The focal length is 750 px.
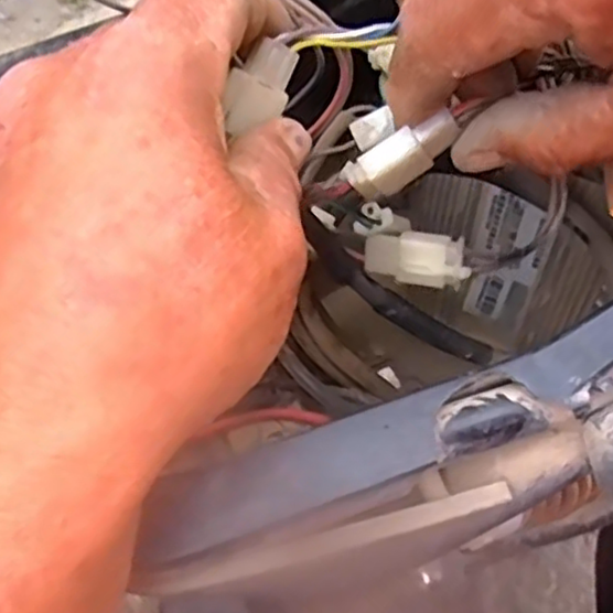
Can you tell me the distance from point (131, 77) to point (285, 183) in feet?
0.169

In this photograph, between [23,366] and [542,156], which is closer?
[23,366]

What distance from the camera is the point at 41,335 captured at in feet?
0.483

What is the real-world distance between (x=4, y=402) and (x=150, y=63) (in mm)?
76

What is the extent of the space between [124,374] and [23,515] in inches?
1.21

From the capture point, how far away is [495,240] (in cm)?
31.3

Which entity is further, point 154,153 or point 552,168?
point 552,168

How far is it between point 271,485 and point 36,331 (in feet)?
0.238

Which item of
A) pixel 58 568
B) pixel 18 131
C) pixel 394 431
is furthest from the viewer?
pixel 394 431

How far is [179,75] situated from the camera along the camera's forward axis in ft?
0.548

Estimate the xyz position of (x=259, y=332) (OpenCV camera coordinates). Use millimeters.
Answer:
(-10, 6, 168)

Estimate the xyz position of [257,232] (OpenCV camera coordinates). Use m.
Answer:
(-0.011, -0.017, 0.171)

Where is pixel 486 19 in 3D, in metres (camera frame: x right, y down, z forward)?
(0.042, -0.067, 0.174)

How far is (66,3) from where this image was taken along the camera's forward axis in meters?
1.337

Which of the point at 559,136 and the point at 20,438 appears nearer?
the point at 20,438

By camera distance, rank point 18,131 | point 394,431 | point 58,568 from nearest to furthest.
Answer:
1. point 58,568
2. point 18,131
3. point 394,431

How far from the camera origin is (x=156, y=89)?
0.531 ft

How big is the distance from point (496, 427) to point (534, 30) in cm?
10.2

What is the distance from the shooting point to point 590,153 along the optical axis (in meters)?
0.198

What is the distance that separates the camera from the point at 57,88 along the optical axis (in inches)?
6.37

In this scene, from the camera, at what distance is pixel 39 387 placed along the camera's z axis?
0.479ft

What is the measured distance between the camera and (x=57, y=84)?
16.3cm

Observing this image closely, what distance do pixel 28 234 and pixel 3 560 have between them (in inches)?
2.43
